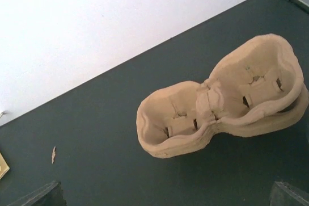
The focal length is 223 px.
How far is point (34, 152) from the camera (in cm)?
48.5
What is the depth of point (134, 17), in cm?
50.1
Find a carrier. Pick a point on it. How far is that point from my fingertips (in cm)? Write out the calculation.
Where the fingertips would meet: at (167, 194), depth ≈ 9.6 cm
Carrier: at (220, 108), depth ≈ 27.3 cm
Ahead = object depth - fingertip depth = 27.3 - 9.6 = 17.7 cm
Right of the fingertips ≈ 7.0 cm
Down from the fingertips ≈ -4.4 cm
Straight-line distance = √(ahead² + right² + down²) = √(17.7² + 7.0² + (-4.4)²) = 19.5 cm
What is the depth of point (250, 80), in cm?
29.4
